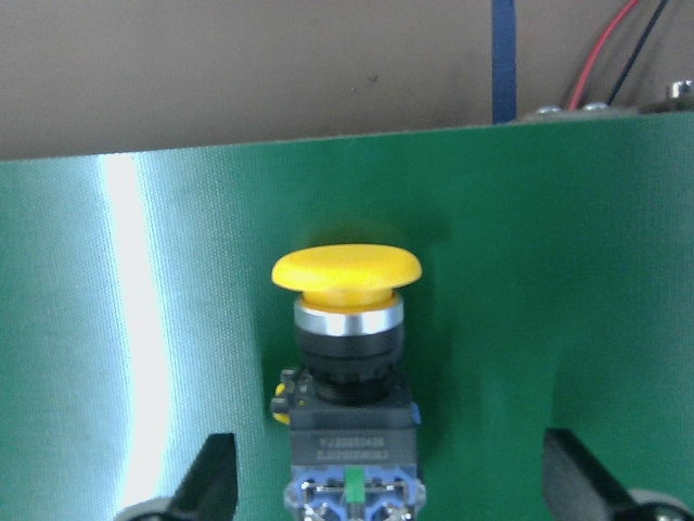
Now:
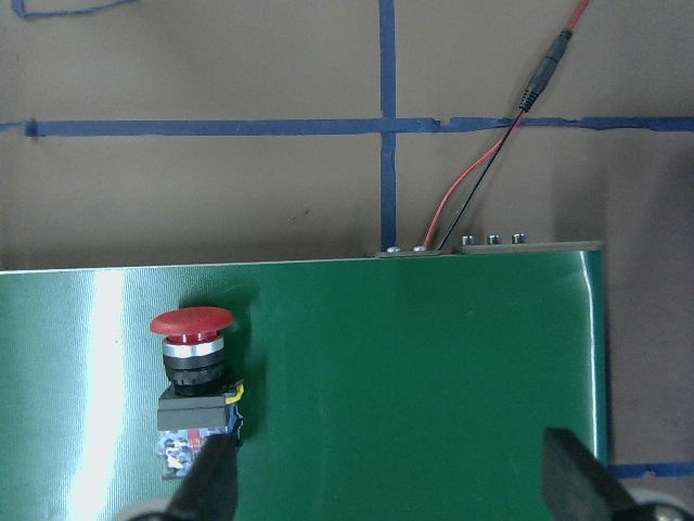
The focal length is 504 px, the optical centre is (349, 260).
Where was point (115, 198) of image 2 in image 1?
[76, 69]
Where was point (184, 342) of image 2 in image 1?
moved
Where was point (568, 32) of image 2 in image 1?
out of view
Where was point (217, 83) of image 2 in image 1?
out of view
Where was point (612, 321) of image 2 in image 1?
out of view
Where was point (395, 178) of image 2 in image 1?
[514, 18]
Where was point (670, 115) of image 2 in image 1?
out of view
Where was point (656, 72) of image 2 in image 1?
out of view
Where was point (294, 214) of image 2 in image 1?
[354, 84]
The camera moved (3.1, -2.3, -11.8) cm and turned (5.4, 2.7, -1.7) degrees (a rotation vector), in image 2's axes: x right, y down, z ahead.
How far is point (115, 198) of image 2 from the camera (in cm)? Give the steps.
Match in image 1: (76, 69)
Lens distortion: small
Without the rotation = (76, 69) rotated by (-5.4, -2.7, 1.7) degrees = (59, 109)
Shift in y = 109 - 198 = -89 px
Pixels from centre = 109 - 260 = -151 px
Depth = (focal length * move down - pixels from centre * move ahead) / shift = (504 * (-2.3) - (-151) * (-11.8)) / (-89) = (-1159.2 - 1781.8) / (-89) = -2941 / (-89) = 33.0 cm
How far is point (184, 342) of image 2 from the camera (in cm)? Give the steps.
Match in image 1: it moved, so can't triangulate
Depth ≈ 25.9 cm
